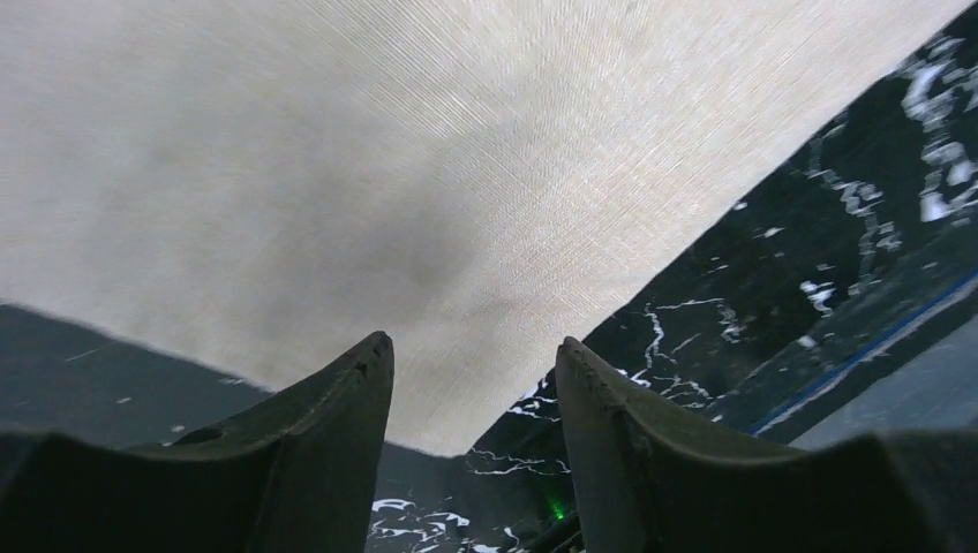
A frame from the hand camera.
Query: How far is the cloth at x=307, y=173 laterally from where the fingertips are, in centimeters?
Result: 5 cm left
Query: How far forward, along the gripper's axis, is the cloth at x=307, y=173 from the tips of the jaws, in centimeters?
Result: 3 cm
